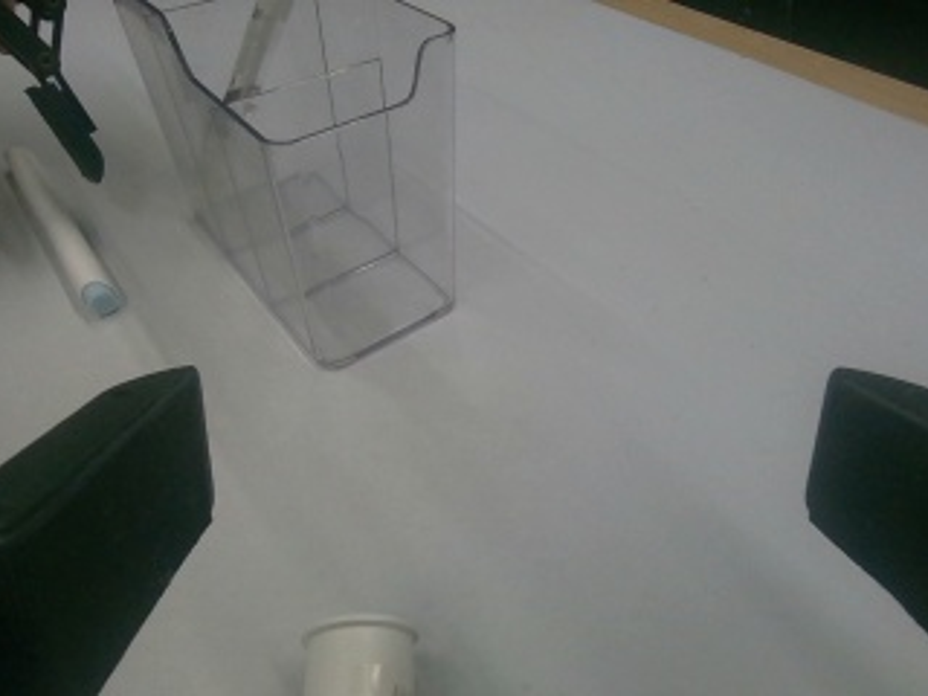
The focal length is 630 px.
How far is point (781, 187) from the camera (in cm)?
30.1
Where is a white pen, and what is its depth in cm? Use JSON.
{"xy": [56, 242], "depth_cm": 26.3}
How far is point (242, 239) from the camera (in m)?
0.223
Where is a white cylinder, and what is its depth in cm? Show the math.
Location: (361, 653)
Opposite edges: (305, 655), (416, 655)
Apparent span = 416 - 305 = 111 px
True span ~ 2.4 cm
Distance from the camera = focal length * true span / apparent span = 630 * 2.4 / 111 = 13.6 cm
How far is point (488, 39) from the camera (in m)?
0.434
